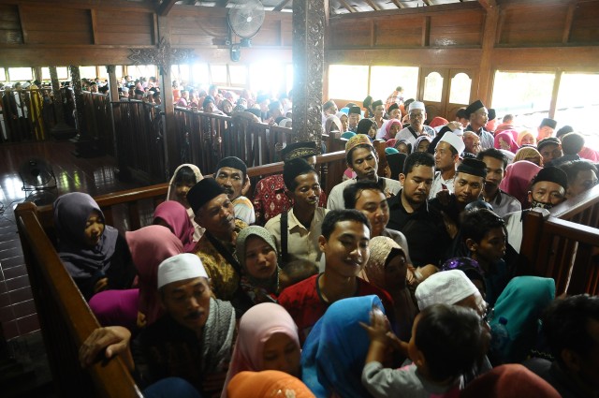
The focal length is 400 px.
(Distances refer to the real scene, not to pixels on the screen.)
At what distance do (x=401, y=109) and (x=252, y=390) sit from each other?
982cm

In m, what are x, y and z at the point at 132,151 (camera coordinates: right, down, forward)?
(-3.88, -1.11, 9.22)

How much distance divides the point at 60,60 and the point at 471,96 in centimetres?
883

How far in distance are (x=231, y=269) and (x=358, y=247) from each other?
0.86 meters

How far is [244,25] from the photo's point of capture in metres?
9.00

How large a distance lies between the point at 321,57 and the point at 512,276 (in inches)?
117

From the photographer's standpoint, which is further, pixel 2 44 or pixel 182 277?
pixel 2 44

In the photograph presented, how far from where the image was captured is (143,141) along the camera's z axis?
348 inches

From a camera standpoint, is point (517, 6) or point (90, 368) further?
point (517, 6)

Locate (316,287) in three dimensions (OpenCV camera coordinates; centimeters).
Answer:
(9, 47, 211)

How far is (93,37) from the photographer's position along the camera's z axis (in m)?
7.47

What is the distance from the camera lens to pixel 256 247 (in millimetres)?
2322

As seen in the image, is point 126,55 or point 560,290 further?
point 126,55

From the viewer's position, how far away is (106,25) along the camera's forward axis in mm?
7555

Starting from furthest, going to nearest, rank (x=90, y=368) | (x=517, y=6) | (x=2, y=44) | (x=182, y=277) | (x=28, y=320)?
(x=517, y=6)
(x=2, y=44)
(x=28, y=320)
(x=182, y=277)
(x=90, y=368)

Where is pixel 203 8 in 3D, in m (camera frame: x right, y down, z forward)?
(-2.20, -4.35, 9.10)

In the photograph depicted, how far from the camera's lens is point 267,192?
3926 mm

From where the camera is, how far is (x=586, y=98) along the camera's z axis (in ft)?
29.7

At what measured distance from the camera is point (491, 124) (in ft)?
26.5

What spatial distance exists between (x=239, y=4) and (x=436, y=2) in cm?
494

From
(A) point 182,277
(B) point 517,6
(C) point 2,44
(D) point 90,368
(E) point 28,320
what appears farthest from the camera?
(B) point 517,6

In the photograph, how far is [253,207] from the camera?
360 cm

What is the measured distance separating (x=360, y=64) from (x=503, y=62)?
166 inches
